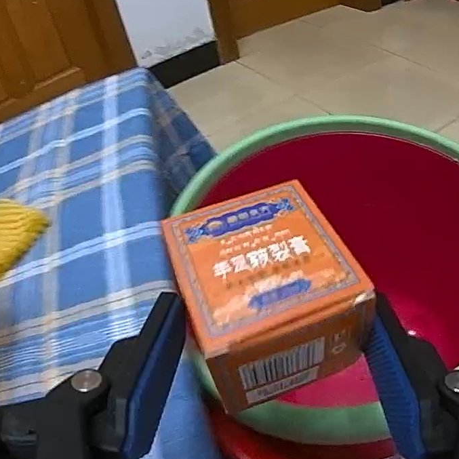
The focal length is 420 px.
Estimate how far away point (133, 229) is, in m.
0.247
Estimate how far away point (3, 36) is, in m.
1.397
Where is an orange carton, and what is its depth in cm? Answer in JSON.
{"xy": [269, 275], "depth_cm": 10.1}
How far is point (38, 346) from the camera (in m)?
0.193
